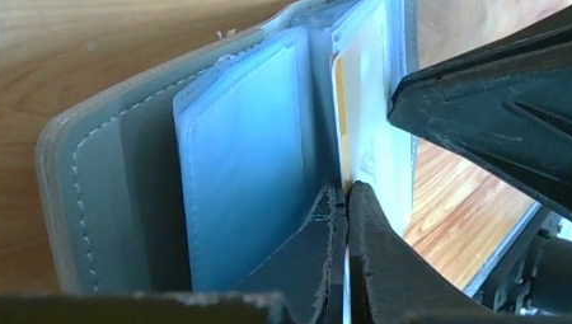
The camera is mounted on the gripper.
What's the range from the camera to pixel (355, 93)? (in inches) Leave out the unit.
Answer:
5.6
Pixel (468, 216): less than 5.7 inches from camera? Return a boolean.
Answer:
False
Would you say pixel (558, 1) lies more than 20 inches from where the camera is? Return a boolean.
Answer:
False
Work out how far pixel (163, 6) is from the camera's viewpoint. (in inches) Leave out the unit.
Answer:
4.6
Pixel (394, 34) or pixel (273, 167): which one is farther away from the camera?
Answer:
pixel (394, 34)
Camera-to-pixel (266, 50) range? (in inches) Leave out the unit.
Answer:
4.6
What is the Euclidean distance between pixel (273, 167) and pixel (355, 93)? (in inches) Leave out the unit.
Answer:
1.4
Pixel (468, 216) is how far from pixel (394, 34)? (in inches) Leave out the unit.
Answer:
7.0
